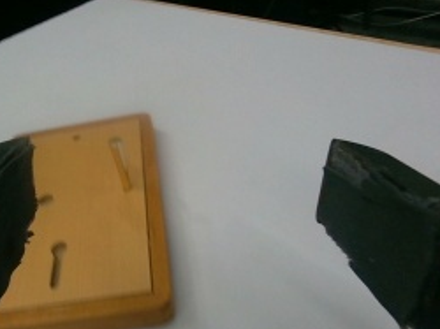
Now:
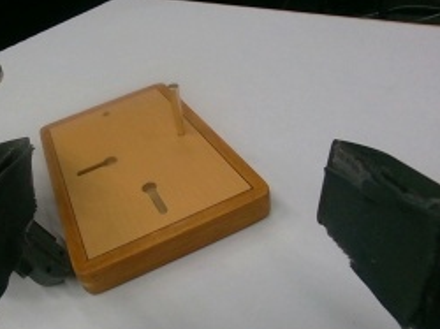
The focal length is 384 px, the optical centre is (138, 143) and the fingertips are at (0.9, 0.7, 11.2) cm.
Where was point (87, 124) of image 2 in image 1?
[54, 144]
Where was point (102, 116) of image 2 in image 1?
[72, 140]
